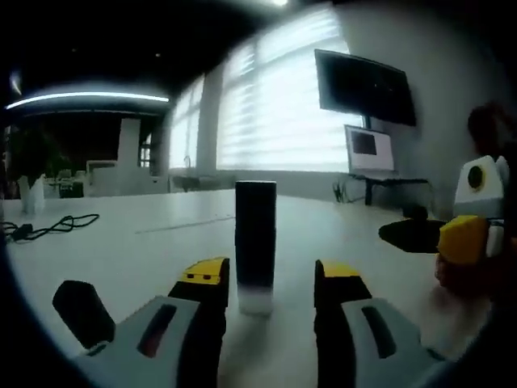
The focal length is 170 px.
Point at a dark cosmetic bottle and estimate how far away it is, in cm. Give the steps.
Pixel: (255, 242)
Endpoints: (235, 248), (275, 248)
Size in pixels = 275 - 235 = 40 px
Actual size ≈ 2.9 cm
Distance = focal length * actual size / size in pixels = 170 * 2.9 / 40 = 12.3 cm
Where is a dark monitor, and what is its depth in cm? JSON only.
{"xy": [363, 85], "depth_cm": 66.9}
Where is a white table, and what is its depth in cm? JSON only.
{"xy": [145, 242], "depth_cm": 25.1}
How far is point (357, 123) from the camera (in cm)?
102.5
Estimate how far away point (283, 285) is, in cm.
17.7
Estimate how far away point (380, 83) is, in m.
0.652
